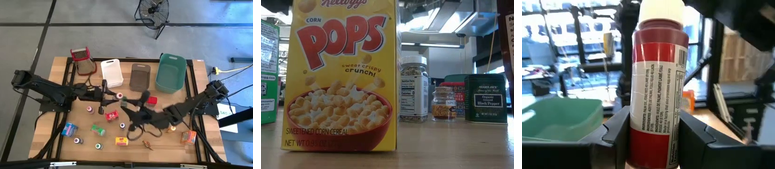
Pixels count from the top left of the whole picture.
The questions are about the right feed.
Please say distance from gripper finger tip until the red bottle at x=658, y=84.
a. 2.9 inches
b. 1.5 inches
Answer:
b.
